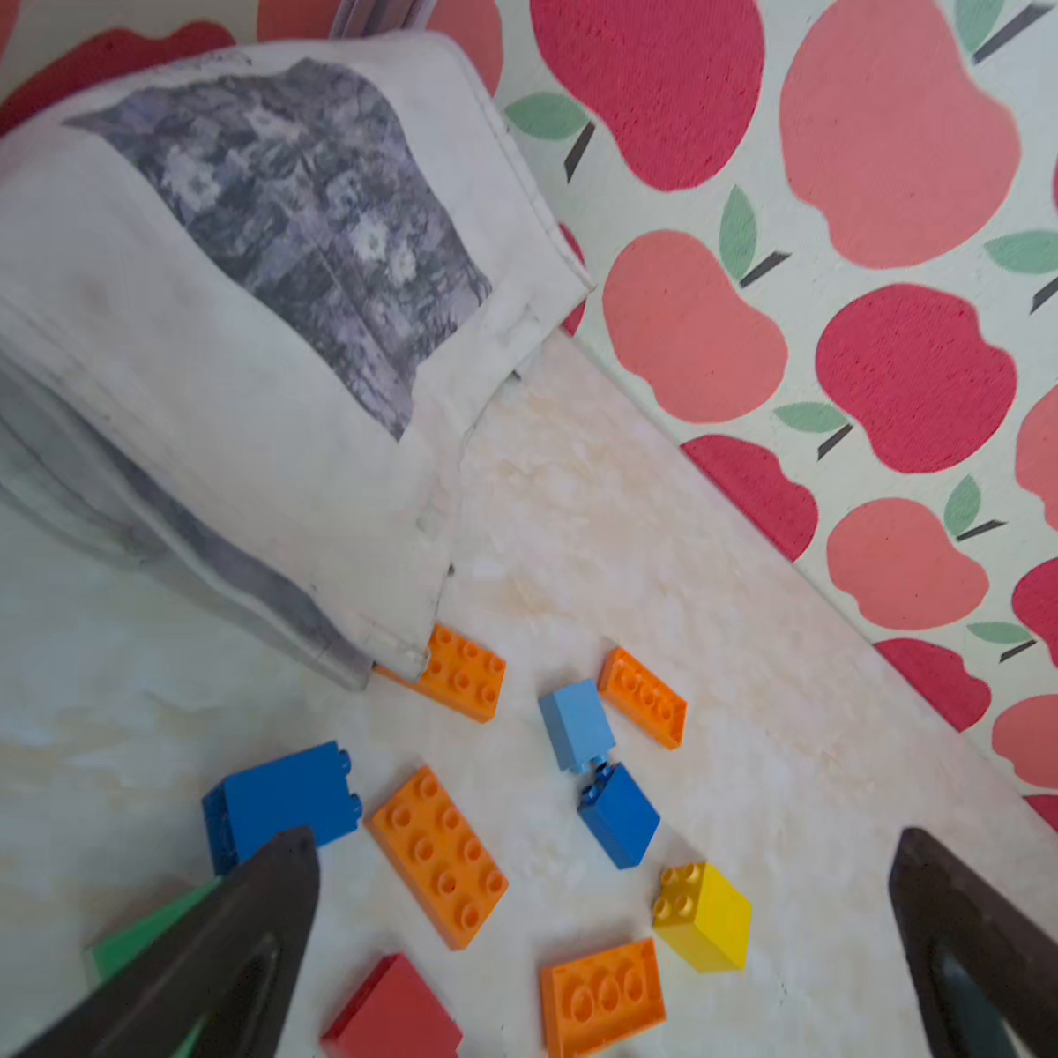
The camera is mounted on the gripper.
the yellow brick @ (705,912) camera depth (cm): 31
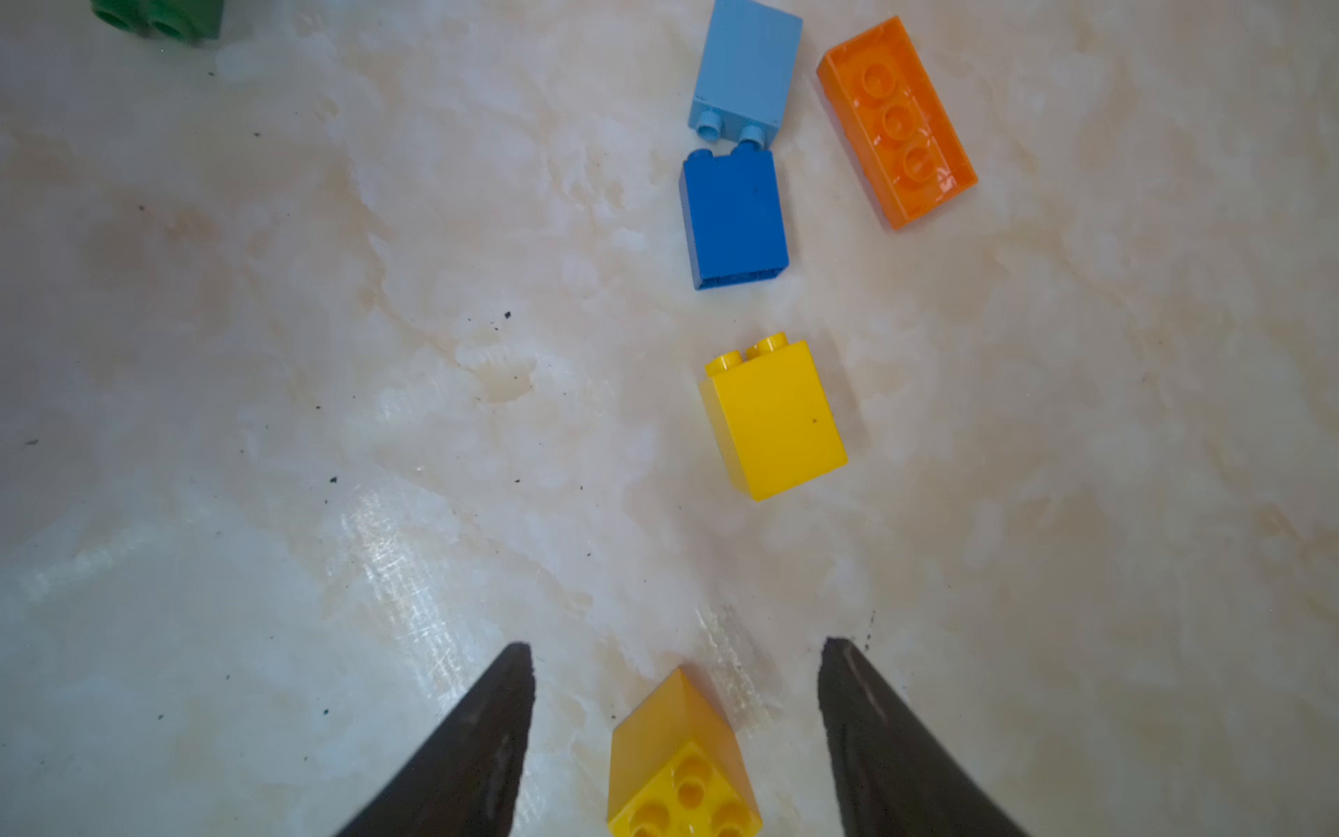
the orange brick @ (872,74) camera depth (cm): 18
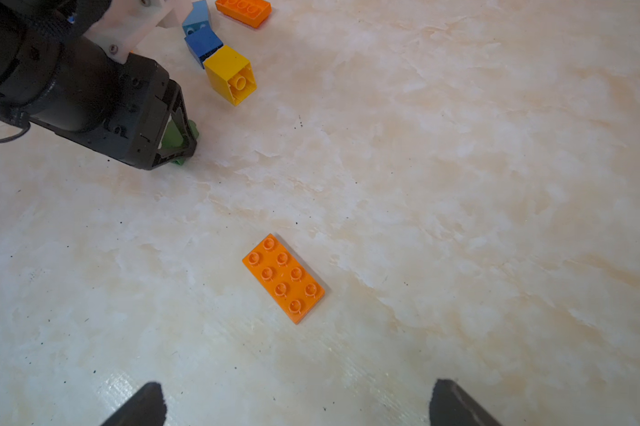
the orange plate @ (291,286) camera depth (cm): 23
